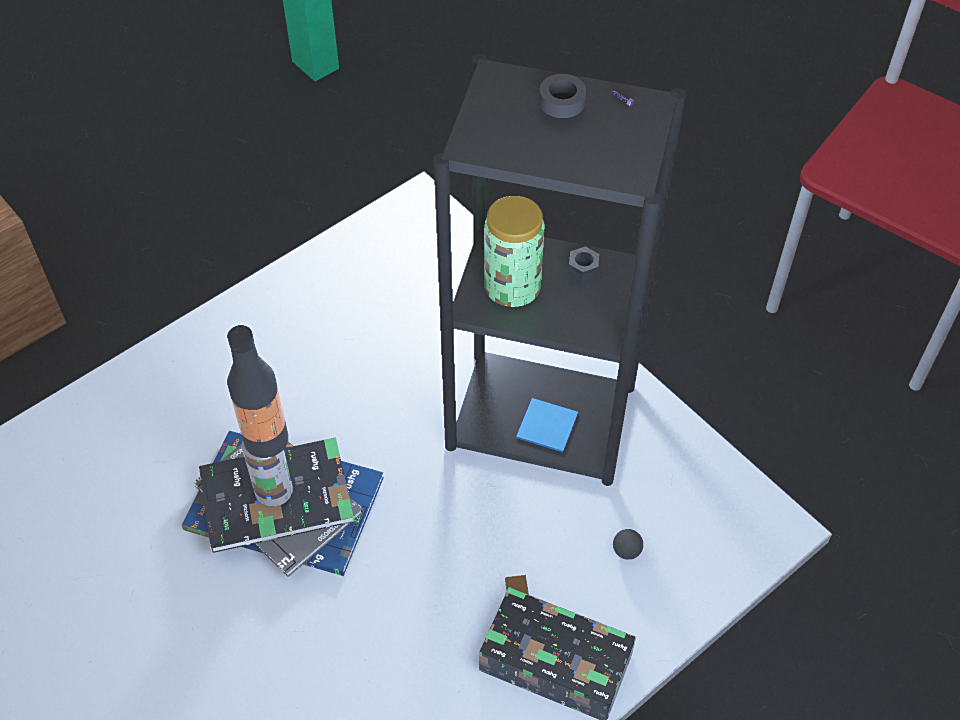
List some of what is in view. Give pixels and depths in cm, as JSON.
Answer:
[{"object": "tile", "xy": [547, 425], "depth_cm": 189.6}]

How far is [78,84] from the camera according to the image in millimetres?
3574

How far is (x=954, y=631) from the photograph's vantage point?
2620 mm

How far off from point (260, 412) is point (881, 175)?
167.4cm

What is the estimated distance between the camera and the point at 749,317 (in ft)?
10.154

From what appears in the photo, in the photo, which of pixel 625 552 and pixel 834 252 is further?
pixel 834 252

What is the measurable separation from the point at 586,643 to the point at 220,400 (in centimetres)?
68.3

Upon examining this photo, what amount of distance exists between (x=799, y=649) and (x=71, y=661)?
1.504 meters

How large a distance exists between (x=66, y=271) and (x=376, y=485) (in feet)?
5.405

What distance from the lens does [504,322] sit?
164.7 cm

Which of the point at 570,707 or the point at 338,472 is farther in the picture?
the point at 338,472

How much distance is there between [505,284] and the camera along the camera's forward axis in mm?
1620

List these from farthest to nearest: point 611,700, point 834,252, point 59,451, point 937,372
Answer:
1. point 834,252
2. point 937,372
3. point 59,451
4. point 611,700

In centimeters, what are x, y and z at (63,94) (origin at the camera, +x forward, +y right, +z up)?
(355.0, -115.8, 73.8)

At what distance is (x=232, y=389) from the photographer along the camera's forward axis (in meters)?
1.574

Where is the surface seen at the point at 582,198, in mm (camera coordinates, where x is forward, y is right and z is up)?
(3323, 267, 420)

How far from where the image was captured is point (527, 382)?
1.948 m

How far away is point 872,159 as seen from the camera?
9.077 feet
